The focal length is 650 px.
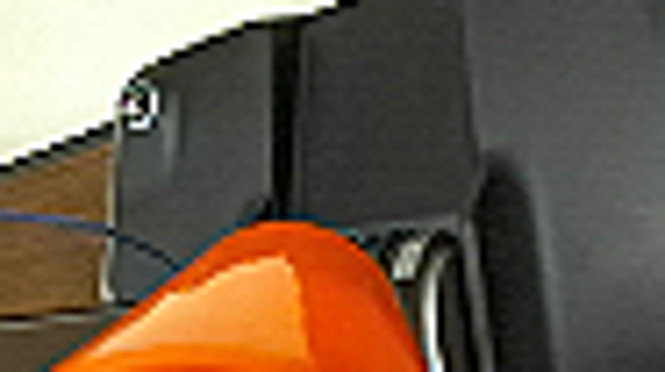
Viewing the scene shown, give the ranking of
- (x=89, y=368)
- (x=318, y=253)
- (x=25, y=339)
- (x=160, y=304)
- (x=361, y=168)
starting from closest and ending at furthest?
(x=89, y=368)
(x=160, y=304)
(x=318, y=253)
(x=25, y=339)
(x=361, y=168)

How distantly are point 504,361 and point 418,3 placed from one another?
0.322 metres

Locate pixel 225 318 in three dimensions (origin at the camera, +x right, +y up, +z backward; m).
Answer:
(-0.016, -0.020, -0.099)

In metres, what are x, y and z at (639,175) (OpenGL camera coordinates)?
(0.194, 0.007, -0.413)

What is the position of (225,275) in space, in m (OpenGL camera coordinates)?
(-0.021, -0.017, -0.125)

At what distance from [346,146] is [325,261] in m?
0.448

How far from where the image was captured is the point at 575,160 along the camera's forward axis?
0.433 metres

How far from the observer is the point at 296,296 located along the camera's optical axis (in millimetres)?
113

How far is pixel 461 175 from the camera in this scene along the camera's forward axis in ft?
1.650

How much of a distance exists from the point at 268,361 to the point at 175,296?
0.037 meters

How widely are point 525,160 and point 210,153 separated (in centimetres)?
31.6

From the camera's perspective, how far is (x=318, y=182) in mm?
598

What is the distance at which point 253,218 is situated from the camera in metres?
0.582

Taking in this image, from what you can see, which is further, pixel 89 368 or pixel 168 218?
pixel 168 218

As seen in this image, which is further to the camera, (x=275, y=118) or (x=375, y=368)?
(x=275, y=118)

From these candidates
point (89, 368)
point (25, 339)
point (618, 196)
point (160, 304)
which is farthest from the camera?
point (618, 196)

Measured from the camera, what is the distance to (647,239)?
0.404 m

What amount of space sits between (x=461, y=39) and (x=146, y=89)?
34.3 centimetres

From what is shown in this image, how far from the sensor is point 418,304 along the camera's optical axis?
37.8cm

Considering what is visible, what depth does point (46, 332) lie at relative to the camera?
222 millimetres

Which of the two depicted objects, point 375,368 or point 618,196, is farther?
point 618,196

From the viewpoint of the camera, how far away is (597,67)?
17.28 inches

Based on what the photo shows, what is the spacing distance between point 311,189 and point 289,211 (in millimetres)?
29
